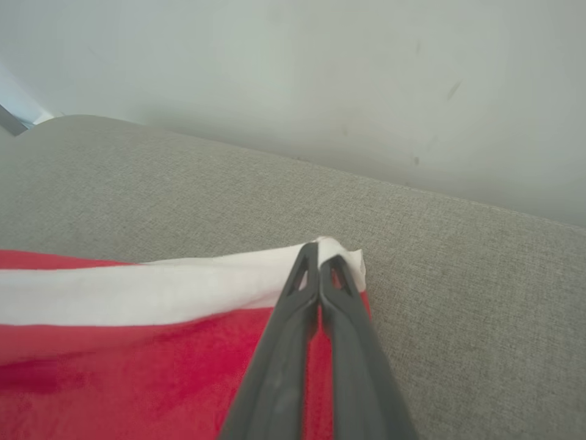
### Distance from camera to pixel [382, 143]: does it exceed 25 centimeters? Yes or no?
Yes.

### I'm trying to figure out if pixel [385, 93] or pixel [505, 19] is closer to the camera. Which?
Pixel [505, 19].

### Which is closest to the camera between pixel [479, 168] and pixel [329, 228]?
Pixel [329, 228].

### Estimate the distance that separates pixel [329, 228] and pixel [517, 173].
23 centimeters.

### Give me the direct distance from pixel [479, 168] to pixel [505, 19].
14 centimeters.

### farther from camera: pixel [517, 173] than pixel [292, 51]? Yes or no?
No.

